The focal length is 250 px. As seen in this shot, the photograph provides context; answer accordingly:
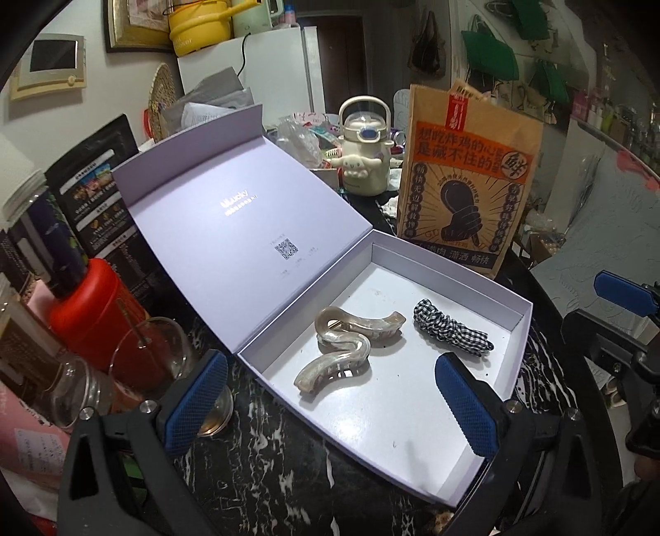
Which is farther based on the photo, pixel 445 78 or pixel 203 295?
pixel 445 78

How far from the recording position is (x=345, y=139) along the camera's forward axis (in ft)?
1.367

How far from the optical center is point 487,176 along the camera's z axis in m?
0.217

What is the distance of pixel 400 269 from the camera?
12.72 inches

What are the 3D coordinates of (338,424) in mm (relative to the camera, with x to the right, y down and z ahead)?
(9, 136, 209)

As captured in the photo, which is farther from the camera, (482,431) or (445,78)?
(445,78)

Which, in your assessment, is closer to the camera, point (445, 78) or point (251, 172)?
point (251, 172)

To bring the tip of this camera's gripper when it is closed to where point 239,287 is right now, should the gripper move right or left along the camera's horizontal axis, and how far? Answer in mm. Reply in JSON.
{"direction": "left", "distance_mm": 85}

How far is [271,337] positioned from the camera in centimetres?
23.6

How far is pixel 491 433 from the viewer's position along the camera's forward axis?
0.056m

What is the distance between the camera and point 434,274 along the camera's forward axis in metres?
0.291

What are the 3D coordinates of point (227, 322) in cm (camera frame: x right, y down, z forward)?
(-9.2, 3.9, 21.5)

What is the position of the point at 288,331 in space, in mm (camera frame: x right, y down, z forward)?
(-42, 54, 255)

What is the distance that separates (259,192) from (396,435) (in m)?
0.299

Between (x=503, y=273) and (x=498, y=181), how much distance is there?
164 mm

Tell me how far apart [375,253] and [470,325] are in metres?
0.156

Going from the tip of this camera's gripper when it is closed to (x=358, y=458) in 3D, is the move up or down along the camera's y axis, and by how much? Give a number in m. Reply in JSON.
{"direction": "down", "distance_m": 0.102}

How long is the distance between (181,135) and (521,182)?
39.2 cm

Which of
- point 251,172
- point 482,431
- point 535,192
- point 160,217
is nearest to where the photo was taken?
point 482,431

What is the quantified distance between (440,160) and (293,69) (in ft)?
2.590

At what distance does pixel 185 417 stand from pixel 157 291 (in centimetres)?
29.1

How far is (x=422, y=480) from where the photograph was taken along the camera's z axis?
161 mm

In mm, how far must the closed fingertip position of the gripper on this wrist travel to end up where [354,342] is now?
105

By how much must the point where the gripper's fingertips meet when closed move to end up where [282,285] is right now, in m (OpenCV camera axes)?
(-0.046, -0.029, 0.116)

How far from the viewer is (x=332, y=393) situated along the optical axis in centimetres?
23.0

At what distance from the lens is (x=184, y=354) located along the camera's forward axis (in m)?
0.154

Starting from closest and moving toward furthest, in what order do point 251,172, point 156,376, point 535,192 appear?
1. point 156,376
2. point 251,172
3. point 535,192
